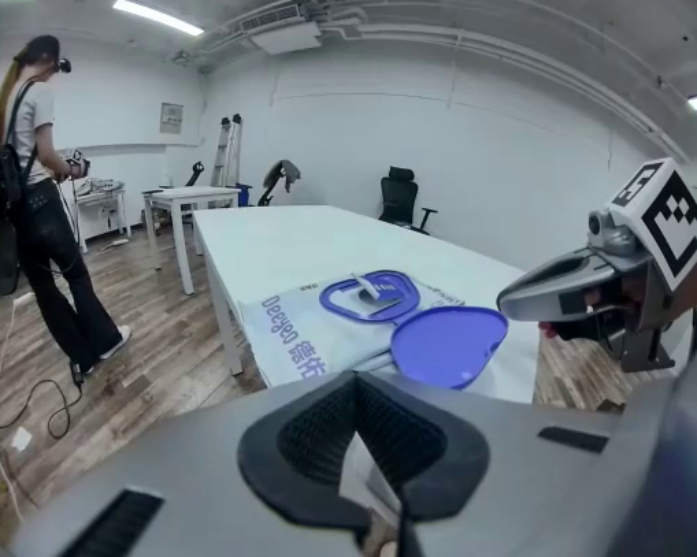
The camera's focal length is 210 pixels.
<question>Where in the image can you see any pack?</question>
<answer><317, 318></answer>
